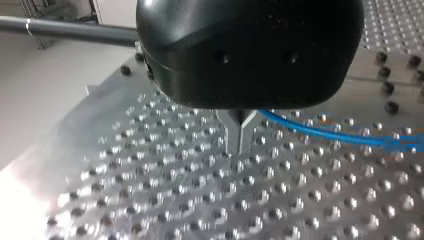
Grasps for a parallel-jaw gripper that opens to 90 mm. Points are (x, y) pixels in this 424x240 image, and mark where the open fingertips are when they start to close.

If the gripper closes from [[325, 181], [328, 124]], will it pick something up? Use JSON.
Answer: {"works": true}

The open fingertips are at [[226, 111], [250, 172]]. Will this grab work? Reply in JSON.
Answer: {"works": false, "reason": "slips"}

